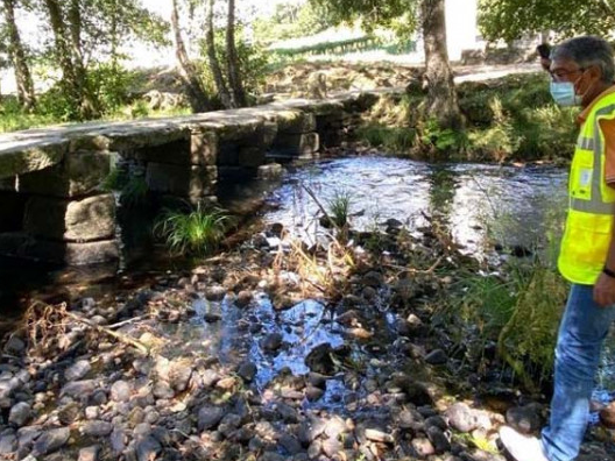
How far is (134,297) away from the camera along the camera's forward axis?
5.88 metres

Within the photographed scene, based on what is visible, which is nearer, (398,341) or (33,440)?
(33,440)

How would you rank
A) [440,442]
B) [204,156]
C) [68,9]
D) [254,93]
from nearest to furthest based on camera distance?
[440,442] → [204,156] → [68,9] → [254,93]

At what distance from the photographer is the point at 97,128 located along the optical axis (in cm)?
813

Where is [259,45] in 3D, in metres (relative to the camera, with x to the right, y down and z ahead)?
(-1.45, -5.58, 17.84)

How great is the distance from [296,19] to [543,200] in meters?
72.9

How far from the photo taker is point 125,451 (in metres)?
3.41

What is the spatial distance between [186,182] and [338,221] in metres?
3.03

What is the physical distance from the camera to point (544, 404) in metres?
3.69

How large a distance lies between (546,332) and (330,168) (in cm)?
934

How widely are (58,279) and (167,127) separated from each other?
2.83 m

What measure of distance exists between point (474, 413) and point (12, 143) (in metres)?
5.57

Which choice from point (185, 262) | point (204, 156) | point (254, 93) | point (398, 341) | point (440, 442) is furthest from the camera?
point (254, 93)

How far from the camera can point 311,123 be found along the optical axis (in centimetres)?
1425

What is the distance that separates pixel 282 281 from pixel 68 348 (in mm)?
2042

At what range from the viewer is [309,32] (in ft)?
226

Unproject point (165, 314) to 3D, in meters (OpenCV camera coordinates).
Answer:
(-1.25, 0.74, 5.43)

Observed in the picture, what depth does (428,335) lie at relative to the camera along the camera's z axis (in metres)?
4.71

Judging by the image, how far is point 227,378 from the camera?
13.5 feet

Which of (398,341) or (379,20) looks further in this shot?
(379,20)

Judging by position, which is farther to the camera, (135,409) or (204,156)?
(204,156)

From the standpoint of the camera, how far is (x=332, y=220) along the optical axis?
717 cm

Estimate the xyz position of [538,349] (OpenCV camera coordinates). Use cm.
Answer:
(153, 79, 389)
